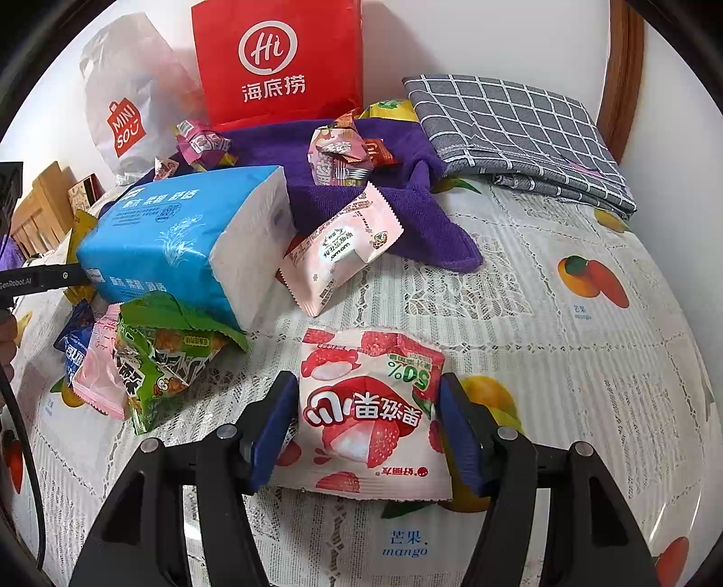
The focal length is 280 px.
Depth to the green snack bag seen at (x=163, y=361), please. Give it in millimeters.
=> 90 mm
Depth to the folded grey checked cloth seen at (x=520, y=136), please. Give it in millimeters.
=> 274 mm
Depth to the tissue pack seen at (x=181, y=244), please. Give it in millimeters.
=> 103 mm
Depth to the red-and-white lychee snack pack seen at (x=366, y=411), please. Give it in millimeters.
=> 98 mm
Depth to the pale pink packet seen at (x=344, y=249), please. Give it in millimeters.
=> 141 mm
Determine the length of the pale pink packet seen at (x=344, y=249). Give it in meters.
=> 0.075 m
